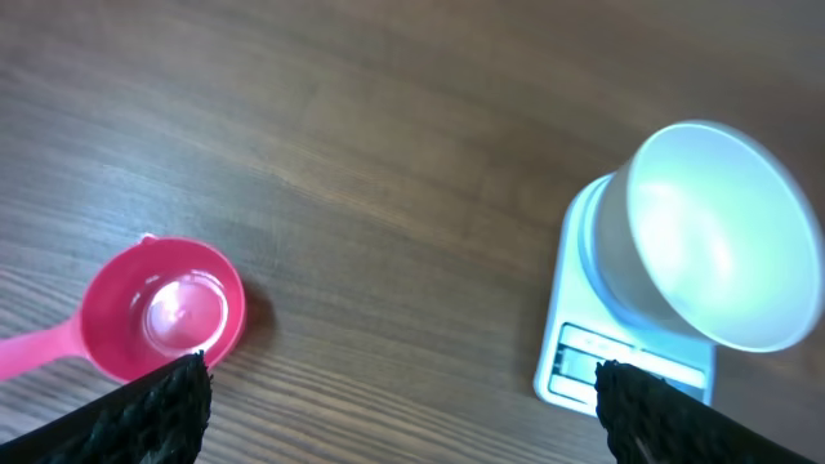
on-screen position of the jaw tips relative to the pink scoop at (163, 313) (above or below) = below
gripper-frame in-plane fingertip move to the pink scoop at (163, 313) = left 16.5 cm; down 9.6 cm
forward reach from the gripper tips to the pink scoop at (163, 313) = 15.1 cm
